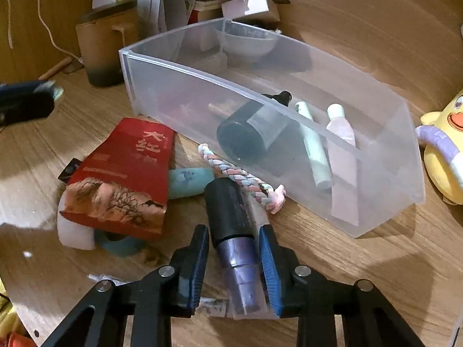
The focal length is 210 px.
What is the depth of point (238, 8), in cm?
23.0
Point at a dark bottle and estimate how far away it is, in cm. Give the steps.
Location: (249, 131)
Opposite edges: (237, 110), (267, 149)
Apparent size = √((267 - 237)² + (149 - 110)²) = 49 px
Actual size ≈ 3.3 cm
Distance from the camera = focal length · actual size / apparent size = 210 · 3.3 / 49 = 14.1 cm
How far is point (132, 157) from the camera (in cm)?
13.2
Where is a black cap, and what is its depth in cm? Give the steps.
Location: (225, 205)
Opposite edges: (207, 214), (245, 205)
Apparent size = √((245 - 207)² + (214 - 205)²) = 39 px
Actual size ≈ 2.4 cm
Distance from the camera = focal length · actual size / apparent size = 210 · 2.4 / 39 = 12.9 cm
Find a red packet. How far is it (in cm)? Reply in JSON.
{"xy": [117, 191], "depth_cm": 9.2}
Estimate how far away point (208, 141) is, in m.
0.174
